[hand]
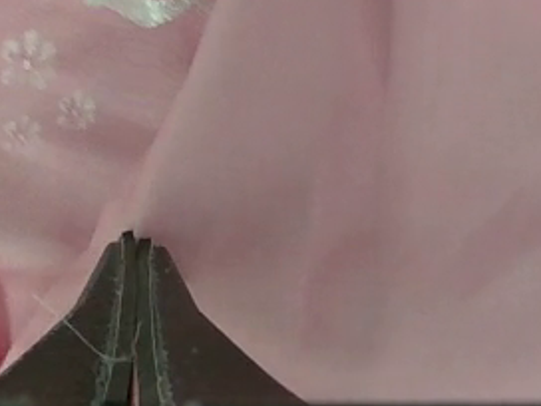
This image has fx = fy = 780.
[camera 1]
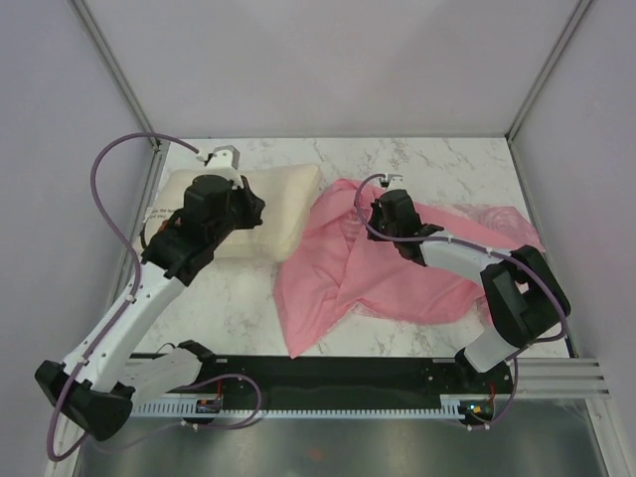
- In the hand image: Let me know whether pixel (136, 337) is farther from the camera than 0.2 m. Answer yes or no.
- no
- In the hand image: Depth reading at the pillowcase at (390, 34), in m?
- 0.184 m
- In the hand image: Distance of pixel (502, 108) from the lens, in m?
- 0.186 m
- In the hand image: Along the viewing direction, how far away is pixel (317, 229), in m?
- 0.190 m
